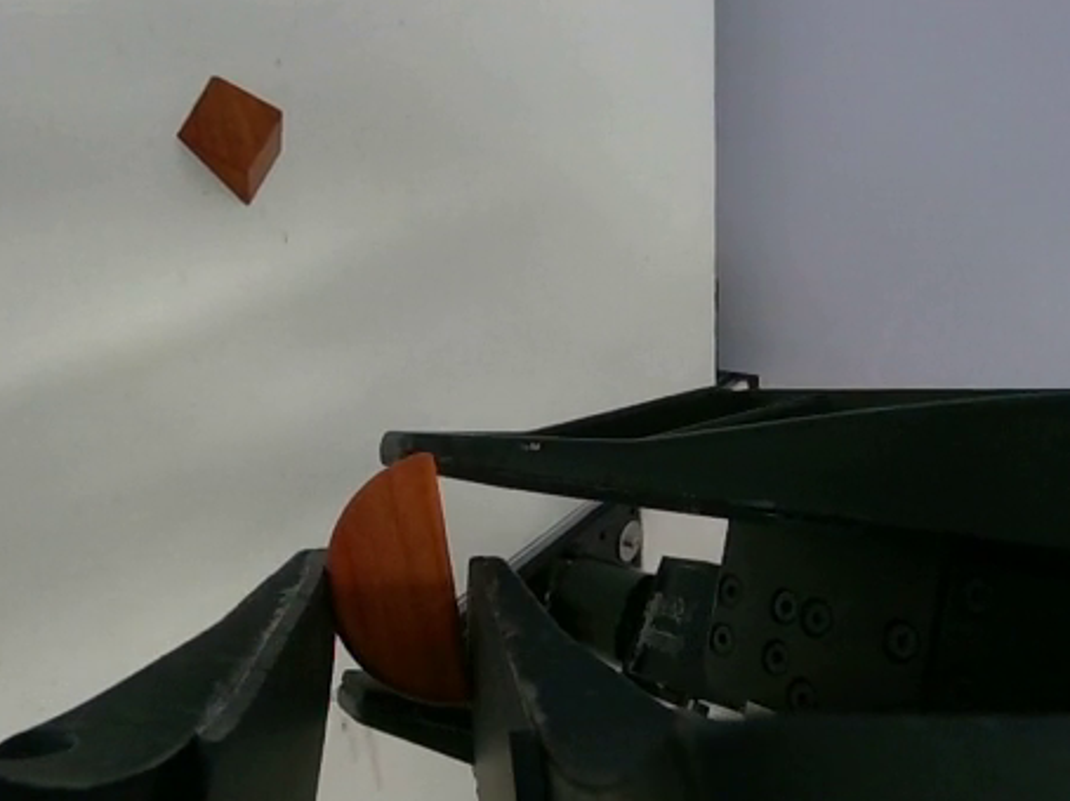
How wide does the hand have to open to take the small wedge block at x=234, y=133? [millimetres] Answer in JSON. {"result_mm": 34}
